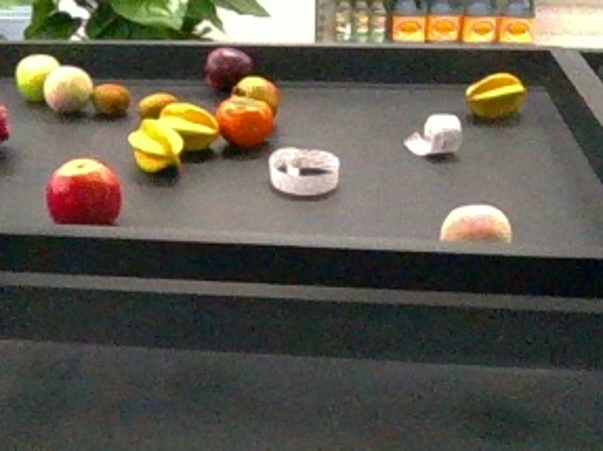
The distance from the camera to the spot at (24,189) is 116.8 cm.
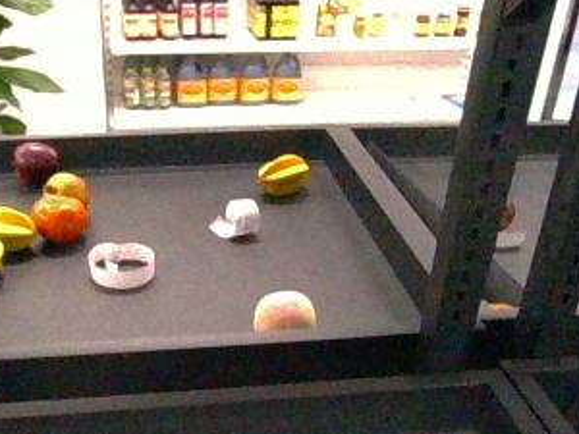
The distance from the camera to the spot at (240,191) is 144.9 cm.
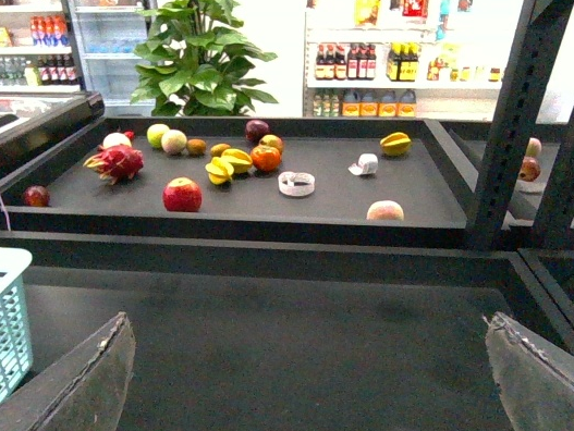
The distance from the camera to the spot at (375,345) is 69.1 cm.
